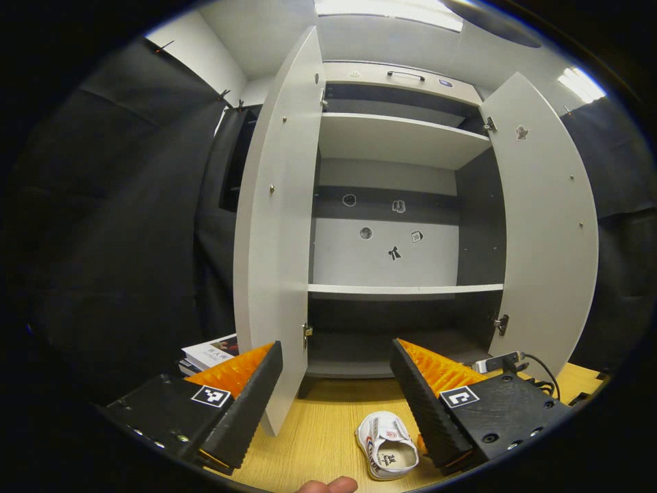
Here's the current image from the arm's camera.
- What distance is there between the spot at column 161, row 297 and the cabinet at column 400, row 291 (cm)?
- Straight line: 81.5 centimetres.
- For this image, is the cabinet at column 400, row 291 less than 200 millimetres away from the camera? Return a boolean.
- False
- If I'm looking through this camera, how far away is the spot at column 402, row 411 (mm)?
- Estimated at 301 millimetres.
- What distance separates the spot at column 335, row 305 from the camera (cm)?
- I'd say 57.1 centimetres.
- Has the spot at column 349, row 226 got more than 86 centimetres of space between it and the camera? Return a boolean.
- False
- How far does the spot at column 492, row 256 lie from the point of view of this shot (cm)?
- 41.2 centimetres, roughly.
